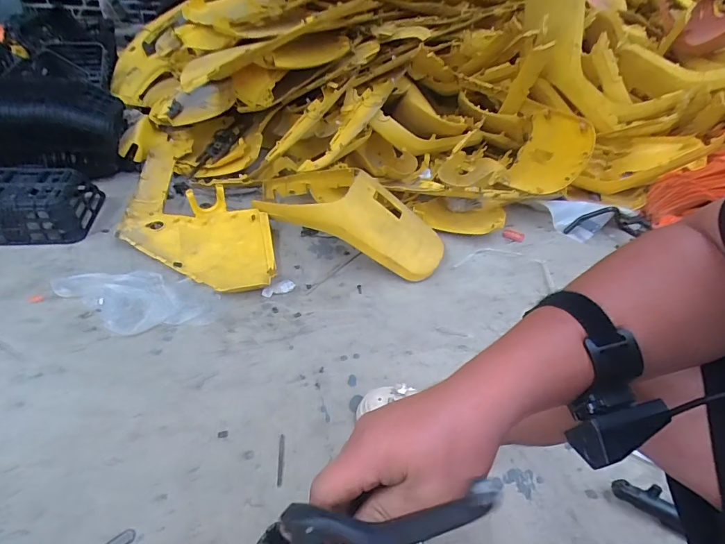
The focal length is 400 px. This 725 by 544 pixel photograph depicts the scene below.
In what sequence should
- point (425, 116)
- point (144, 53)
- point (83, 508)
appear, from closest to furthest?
point (83, 508) < point (425, 116) < point (144, 53)

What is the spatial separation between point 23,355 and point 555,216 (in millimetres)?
1571

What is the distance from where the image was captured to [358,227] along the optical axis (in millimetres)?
1095

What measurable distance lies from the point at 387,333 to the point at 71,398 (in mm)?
680

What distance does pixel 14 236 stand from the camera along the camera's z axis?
3.692ft

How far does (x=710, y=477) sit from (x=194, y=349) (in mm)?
892

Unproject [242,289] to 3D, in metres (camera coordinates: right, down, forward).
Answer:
(-0.313, 0.046, 1.051)

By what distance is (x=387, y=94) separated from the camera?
1.512 m

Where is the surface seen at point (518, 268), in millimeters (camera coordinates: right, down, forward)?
(483, -12, 1253)

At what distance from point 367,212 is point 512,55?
3.498 feet

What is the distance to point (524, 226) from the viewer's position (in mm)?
1442

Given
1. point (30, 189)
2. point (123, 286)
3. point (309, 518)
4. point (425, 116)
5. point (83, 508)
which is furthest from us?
point (425, 116)

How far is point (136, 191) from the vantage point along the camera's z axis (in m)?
1.341

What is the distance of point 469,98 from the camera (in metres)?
1.669

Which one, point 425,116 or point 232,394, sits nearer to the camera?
point 232,394

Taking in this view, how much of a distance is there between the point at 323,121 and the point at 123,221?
742 millimetres

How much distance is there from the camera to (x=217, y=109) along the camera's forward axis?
4.962 ft

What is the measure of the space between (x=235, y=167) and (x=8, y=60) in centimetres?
122.6

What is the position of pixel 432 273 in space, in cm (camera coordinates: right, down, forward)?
(19.9, 0.5, 115.4)

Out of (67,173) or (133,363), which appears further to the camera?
(67,173)

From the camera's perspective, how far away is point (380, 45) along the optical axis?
4.733 ft

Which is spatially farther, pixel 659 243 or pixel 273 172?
pixel 273 172

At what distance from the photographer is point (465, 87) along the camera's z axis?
1.606 metres
